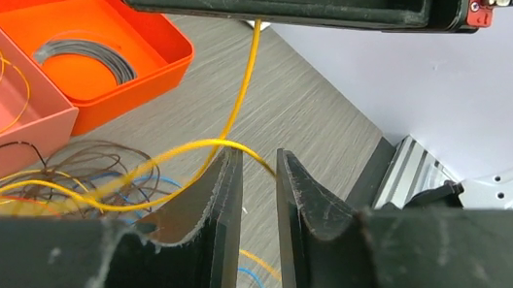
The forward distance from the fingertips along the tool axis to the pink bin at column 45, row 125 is 118 millimetres.
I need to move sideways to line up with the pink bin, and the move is 185 millimetres to the left.
